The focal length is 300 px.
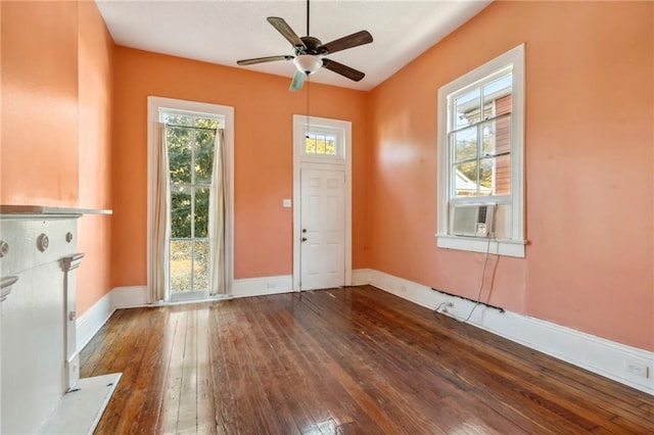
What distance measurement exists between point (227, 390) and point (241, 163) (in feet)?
10.7

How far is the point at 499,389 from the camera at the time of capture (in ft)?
6.99

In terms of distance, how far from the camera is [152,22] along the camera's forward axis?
3525mm

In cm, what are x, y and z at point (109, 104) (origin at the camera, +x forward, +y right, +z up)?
(381, -272, 141)

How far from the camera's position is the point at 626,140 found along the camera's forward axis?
222cm

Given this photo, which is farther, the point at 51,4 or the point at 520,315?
the point at 520,315

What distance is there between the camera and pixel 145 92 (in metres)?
4.12

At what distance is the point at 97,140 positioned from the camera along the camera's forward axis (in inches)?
132

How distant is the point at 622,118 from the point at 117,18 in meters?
4.96

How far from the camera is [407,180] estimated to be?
4.59 metres

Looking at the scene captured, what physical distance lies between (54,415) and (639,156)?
4.12 metres

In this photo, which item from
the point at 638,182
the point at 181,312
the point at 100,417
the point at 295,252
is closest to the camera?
the point at 100,417

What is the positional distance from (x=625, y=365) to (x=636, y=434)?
679 mm

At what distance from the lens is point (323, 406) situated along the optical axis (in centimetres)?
195

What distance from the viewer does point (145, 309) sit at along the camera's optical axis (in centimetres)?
395

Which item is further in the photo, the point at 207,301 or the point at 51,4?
the point at 207,301

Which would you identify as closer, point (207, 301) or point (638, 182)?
point (638, 182)

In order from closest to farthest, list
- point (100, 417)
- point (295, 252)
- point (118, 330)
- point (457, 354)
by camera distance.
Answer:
point (100, 417)
point (457, 354)
point (118, 330)
point (295, 252)

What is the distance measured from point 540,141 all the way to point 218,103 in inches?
160

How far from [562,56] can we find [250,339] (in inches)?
150

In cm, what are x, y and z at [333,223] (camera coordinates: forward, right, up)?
(523, 11, -10)

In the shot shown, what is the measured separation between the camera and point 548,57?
8.90ft

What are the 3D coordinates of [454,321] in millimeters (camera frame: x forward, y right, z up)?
(3510, 1466, -1196)
